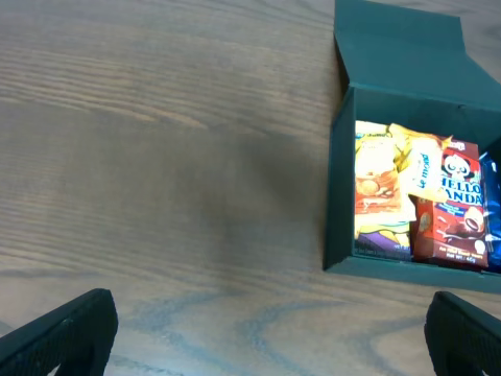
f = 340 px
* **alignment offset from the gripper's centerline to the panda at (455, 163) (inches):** 7.9 to the right, 2.5 down
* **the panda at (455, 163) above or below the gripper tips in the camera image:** above
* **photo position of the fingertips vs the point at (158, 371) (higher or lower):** higher
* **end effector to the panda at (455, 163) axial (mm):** 269
